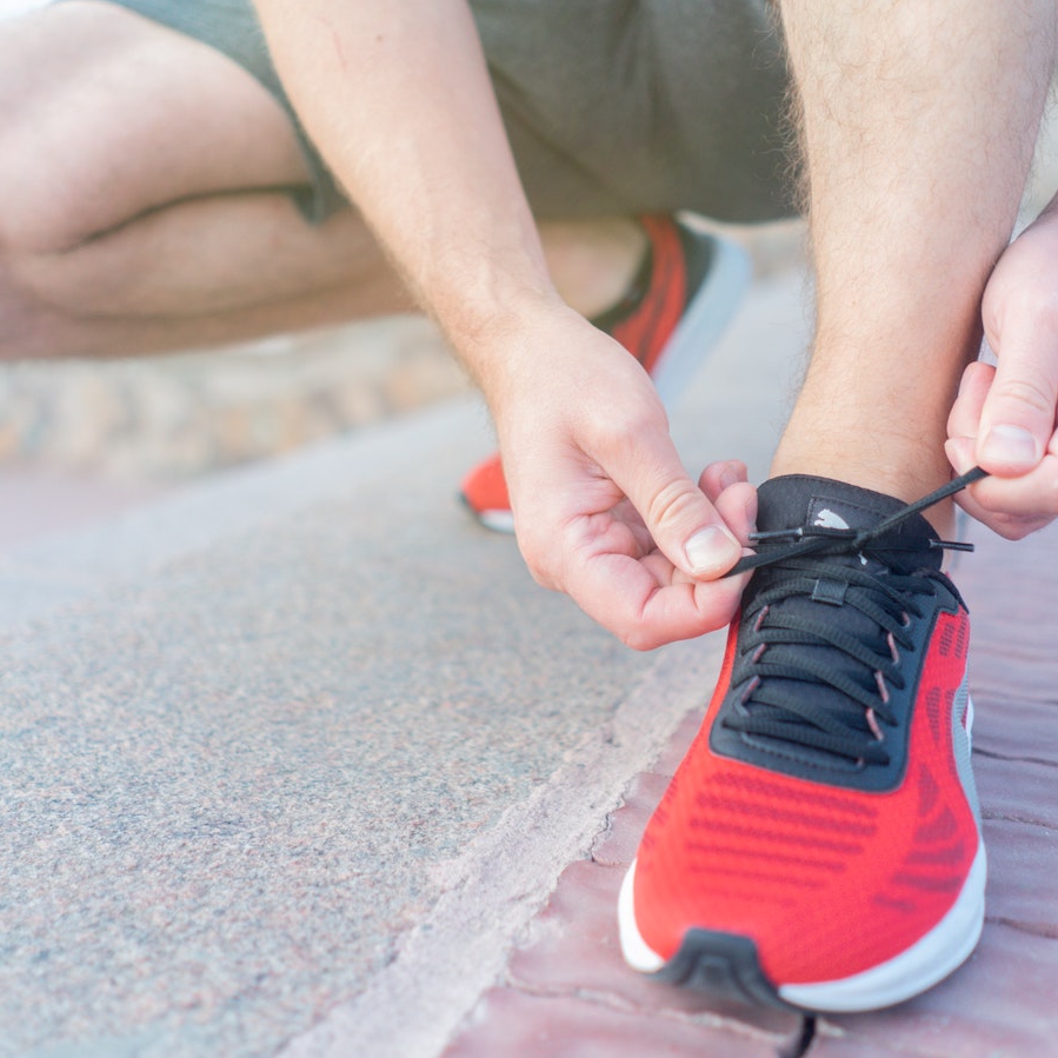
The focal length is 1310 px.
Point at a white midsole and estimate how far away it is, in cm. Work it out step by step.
Position in the image: (870, 982)
Opposite edges: (629, 958), (971, 951)
Size in pixels = sqrt((971 - 629)^2 + (958 - 951)^2) = 342 px
Physical size ≈ 10.5 cm
Distance = focal length * physical size / size in pixels = 1310 * 10.5 / 342 = 40.2 cm
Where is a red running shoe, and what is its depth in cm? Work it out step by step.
Position in the image: (824, 776)
Opposite edges: (779, 1005), (873, 493)
Size in pixels = sqrt((873 - 779)^2 + (1005 - 493)^2) = 521 px
Physical size ≈ 17.0 cm
Distance = focal length * physical size / size in pixels = 1310 * 17.0 / 521 = 42.7 cm
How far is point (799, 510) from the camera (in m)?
0.480
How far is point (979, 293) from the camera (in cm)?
49.6
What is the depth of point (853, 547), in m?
0.471
